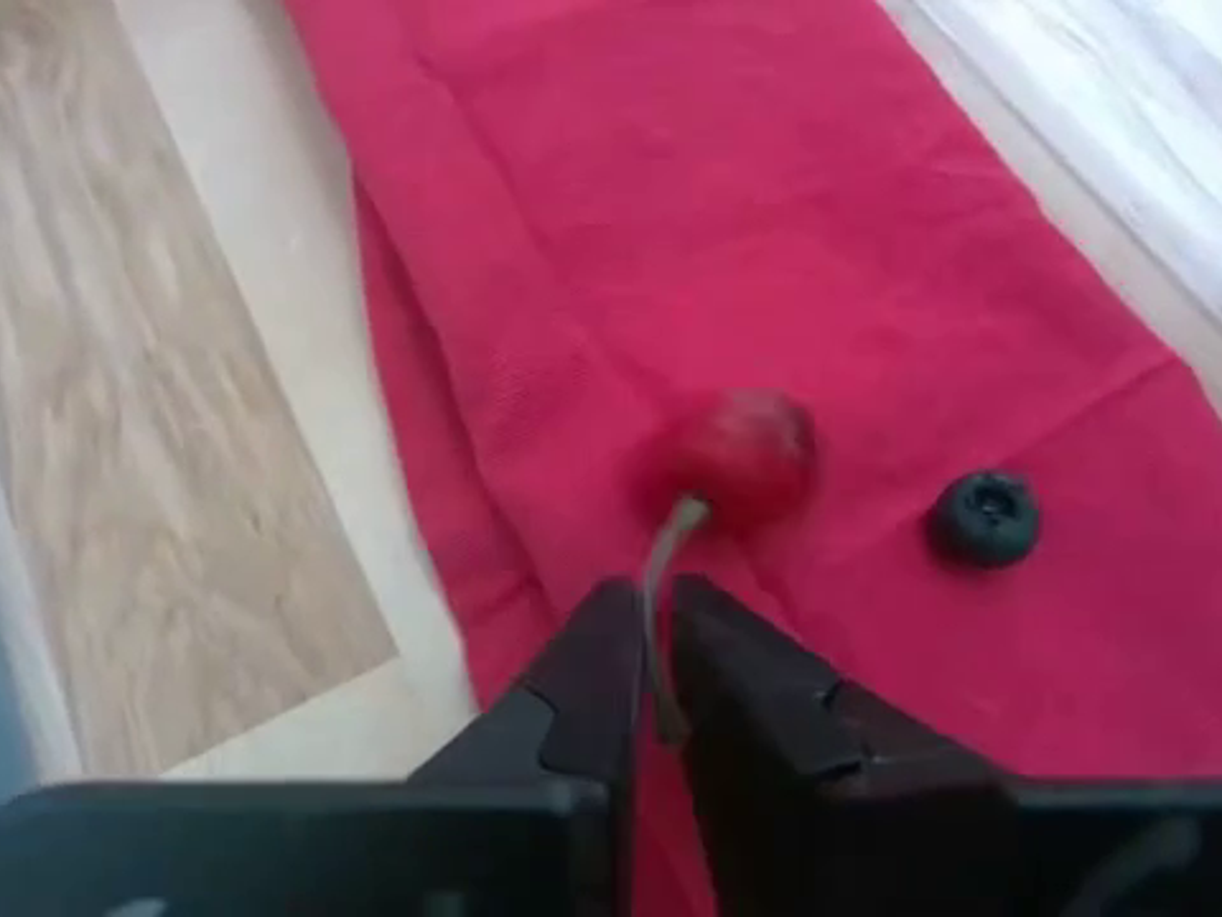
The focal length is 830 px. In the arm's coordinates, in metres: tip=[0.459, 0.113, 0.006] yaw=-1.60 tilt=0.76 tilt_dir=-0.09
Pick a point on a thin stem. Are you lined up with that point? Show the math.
Thin stem: pixel (691, 510)
Spot straight below the gripper: (637, 629)
Offset right in the picture ≈ 0.007 m
Offset up in the picture ≈ 0.015 m
Picture right, in the arm's axes = (cos(yaw), sin(yaw)) = (cos(-1.60), sin(-1.60)) = (-0.029, -1.000)
Picture up, in the arm's axes = (-sin(yaw), cos(yaw)) = (1.000, -0.029)
Move = offset right × picture right + offset up × picture up = 0.007 × (-0.029, -1.000) + 0.015 × (1.000, -0.029) = (0.015, -0.007) m
New position = tip + move = (0.459, 0.113) + (0.015, -0.007) = (0.474, 0.106) m
Distance to move = √(0.015² + (-0.007)²) = 0.017 m
Lined up (within 0.02 m)? 0.017 < 0.02, so yes
